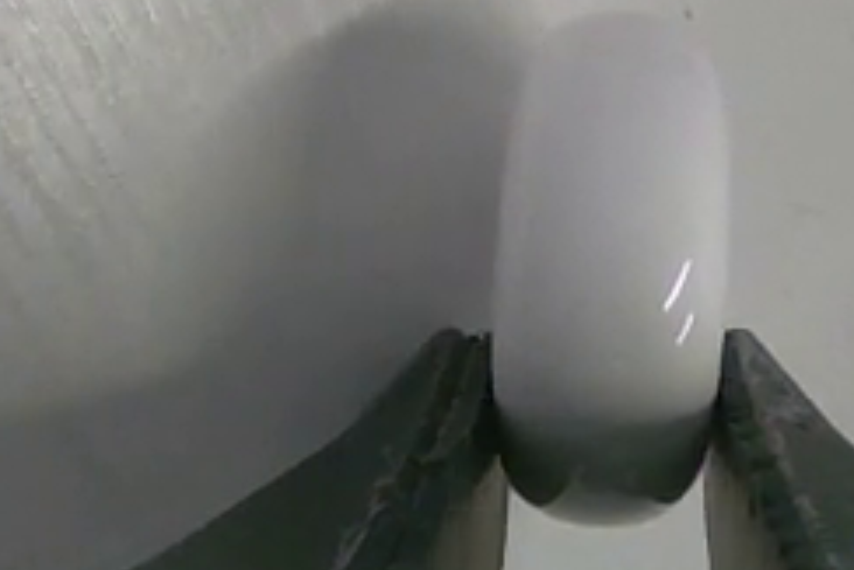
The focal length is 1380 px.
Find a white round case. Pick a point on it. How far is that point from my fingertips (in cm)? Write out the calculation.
Where the fingertips would meet: pixel (600, 355), depth ~ 14.9 cm
White round case: pixel (610, 257), depth ~ 11.2 cm
Forward = object depth - fingertip depth = 11.2 - 14.9 = -3.7 cm
Right of the fingertips ~ 0.1 cm
Down from the fingertips ~ -1.2 cm
Total distance = sqrt(forward**2 + right**2 + down**2) = sqrt((-3.7)**2 + 0.1**2 + (-1.2)**2) = 3.9 cm
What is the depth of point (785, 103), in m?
0.19
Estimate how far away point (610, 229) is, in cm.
11.3
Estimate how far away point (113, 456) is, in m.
0.12
